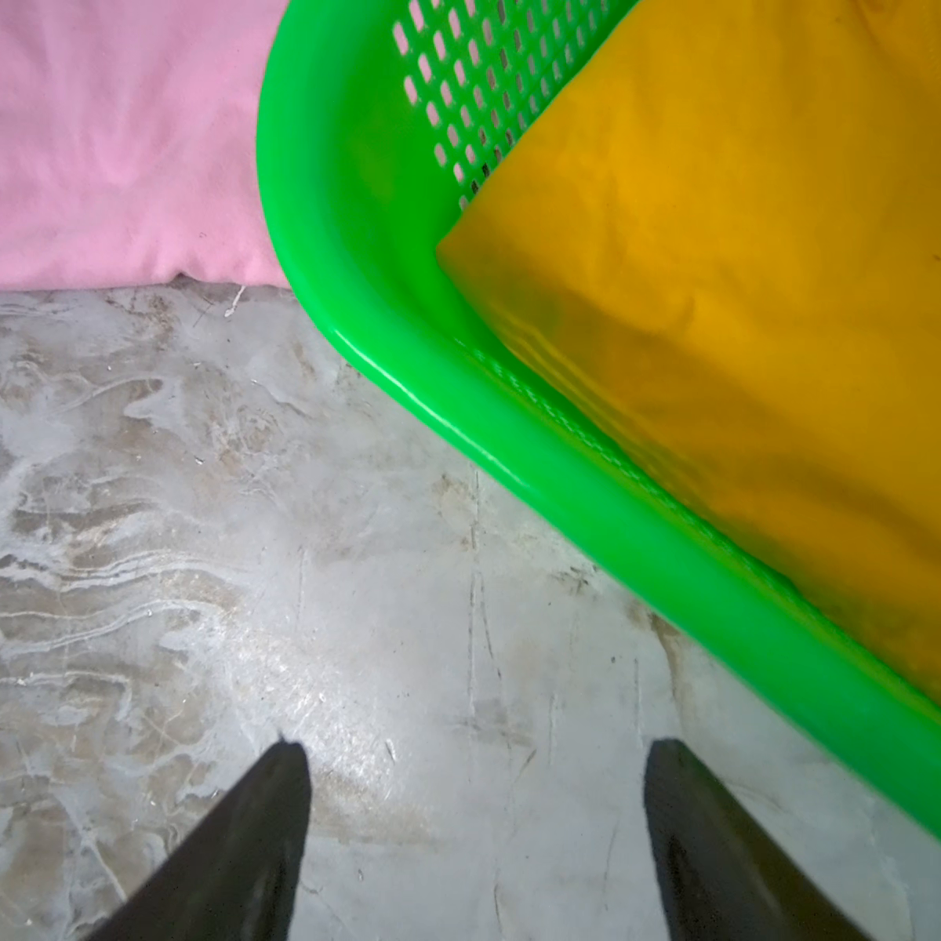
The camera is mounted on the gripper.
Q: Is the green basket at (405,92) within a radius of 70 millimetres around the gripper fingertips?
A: No.
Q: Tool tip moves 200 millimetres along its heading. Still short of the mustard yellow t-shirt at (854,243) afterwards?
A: No.
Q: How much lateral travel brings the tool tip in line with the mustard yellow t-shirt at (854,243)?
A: 122 millimetres right.
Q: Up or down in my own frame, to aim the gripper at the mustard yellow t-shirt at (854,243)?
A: Up.
